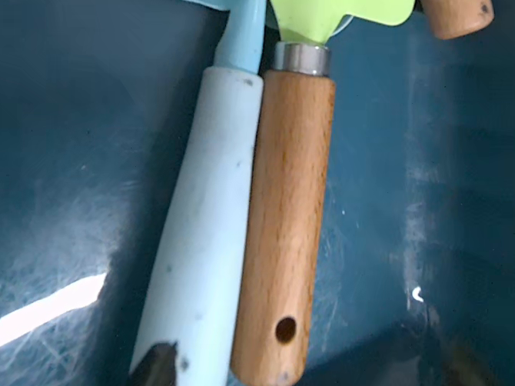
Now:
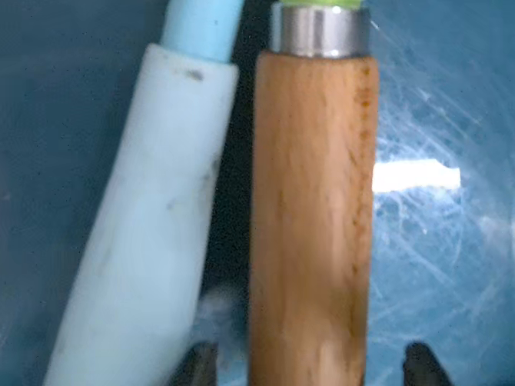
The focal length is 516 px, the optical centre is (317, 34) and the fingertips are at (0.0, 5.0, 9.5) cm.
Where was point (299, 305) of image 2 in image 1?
[291, 223]
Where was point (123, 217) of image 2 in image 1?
[207, 169]
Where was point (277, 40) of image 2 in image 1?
[281, 64]
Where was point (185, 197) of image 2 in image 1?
[242, 159]
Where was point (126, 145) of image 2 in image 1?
[199, 128]
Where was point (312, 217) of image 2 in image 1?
[302, 168]
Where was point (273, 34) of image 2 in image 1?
[278, 60]
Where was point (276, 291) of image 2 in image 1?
[276, 216]
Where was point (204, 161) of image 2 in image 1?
[251, 138]
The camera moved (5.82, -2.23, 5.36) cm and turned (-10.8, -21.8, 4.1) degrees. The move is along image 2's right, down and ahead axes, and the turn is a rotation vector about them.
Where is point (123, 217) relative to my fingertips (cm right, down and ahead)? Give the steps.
Match in image 1: (207, 169)
Lens distortion: small
With the camera's turn undone = (207, 169) rotated by (10.8, 21.8, -4.1) degrees = (413, 68)
Parallax in x = 413 - 123 = 290 px
Pixels from centre = 413 - 317 = 96 px
Depth = (focal length · move right - pixels from centre · move ahead) / parallax = (516 · 5.82 - 96 · 5.36) / 290 = (3003.12 - 514.56) / 290 = 2488.56 / 290 = 8.6 cm
Right of the camera ≈ -3.2 cm
Down from the camera ≈ 2.8 cm
From the fingertips = (right, down, depth) - fingertips = (-3.2, 2.8, 8.6) - (0.0, 5.0, 9.5) = (-3.2, -2.2, -0.9) cm
Between the fingers? no
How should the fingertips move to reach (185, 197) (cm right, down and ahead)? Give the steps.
Match in image 1: (242, 159)
Lens distortion: small
With the camera's turn undone = (242, 159) rotated by (10.8, 21.8, -4.1) degrees = (447, 58)
Parallax in x = 447 - 185 = 262 px
Pixels from centre = 447 - 317 = 130 px
Depth = (focal length · move right - pixels from centre · move ahead) / parallax = (516 · 5.82 - 130 · 5.36) / 262 = (3003.12 - 696.8) / 262 = 2306.32 / 262 = 8.8 cm
Right of the camera ≈ -2.2 cm
Down from the camera ≈ 2.6 cm
From the fingertips = (right, down, depth) - fingertips = (-2.2, 2.6, 8.8) - (0.0, 5.0, 9.5) = (-2.2, -2.4, -0.7) cm
Between the fingers? no
